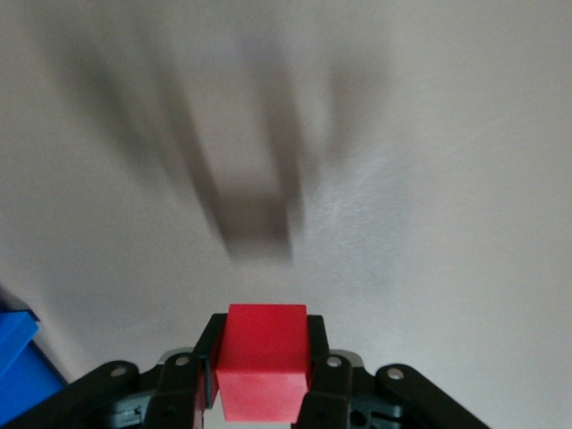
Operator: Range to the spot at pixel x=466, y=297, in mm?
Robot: 204 millimeters
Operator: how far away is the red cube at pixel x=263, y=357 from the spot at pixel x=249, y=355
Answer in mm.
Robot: 5 millimeters
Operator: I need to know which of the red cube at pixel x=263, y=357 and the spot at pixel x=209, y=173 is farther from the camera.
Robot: The spot at pixel x=209, y=173
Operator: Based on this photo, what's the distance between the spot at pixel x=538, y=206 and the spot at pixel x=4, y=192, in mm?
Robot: 267 millimeters
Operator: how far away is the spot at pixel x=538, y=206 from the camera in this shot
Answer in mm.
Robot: 166 millimeters
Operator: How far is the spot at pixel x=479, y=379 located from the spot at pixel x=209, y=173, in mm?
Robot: 244 millimeters
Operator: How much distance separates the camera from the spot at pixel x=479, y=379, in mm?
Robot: 254 millimeters
